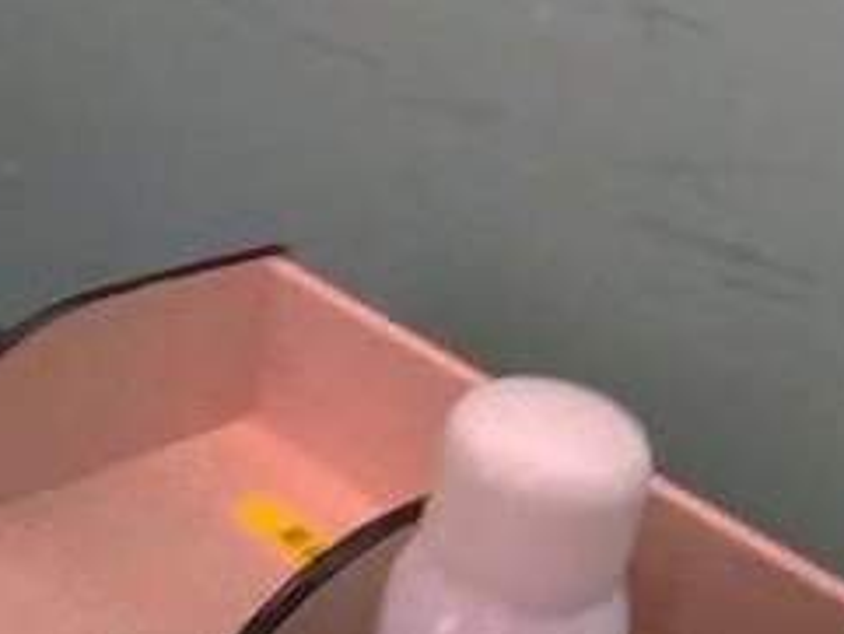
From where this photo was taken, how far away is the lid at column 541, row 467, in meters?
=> 0.219 m
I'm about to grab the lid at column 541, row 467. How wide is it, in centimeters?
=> 3.4 cm
